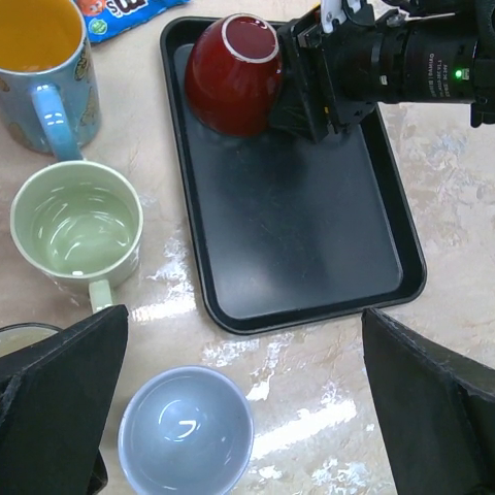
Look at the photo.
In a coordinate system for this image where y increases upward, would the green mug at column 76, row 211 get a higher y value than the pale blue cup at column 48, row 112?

No.

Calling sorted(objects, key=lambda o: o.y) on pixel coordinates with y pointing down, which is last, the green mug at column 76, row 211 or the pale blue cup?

The green mug.

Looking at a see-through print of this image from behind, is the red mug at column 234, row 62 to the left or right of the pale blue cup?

Left.

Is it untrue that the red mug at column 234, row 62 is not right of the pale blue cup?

Yes.

